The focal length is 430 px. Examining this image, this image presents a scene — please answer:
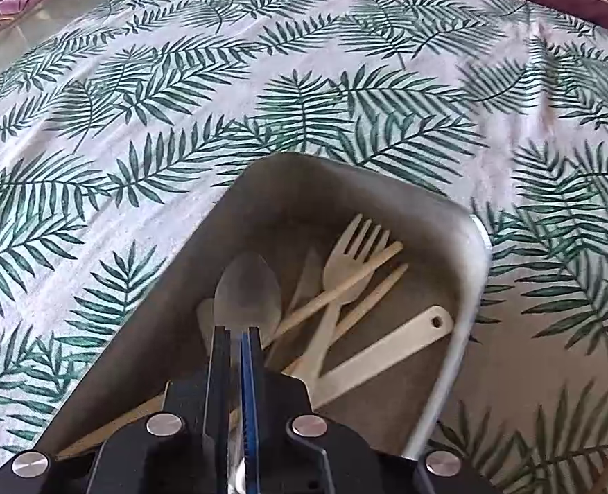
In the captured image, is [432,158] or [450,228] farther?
[432,158]

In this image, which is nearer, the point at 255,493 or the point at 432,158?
the point at 255,493

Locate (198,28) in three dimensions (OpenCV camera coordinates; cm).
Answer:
(-11.3, -25.1, 43.2)

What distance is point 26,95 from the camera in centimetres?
38.4

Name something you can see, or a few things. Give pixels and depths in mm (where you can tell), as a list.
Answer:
- pale fork (358, 254): 224 mm
- flat cream spatula (389, 348): 183 mm
- leaf-print cloth (168, 129): 317 mm
- metal spoon (247, 297)
- grey tray (459, 330)

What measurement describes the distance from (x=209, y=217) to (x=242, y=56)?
0.840ft

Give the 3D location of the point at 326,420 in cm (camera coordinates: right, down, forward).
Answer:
(0.6, 3.6, 8.5)

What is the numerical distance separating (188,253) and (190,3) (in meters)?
0.453

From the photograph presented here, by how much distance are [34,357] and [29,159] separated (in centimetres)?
19.6

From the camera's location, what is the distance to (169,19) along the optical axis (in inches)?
18.08

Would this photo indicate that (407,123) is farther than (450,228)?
Yes

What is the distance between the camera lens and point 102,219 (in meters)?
0.265

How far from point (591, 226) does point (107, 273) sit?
1.039 feet

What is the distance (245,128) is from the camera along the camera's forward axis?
0.312m

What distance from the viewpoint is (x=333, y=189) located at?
21.7 centimetres

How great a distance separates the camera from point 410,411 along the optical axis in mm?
184

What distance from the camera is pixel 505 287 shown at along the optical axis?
0.222m

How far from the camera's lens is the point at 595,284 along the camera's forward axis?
0.716 ft
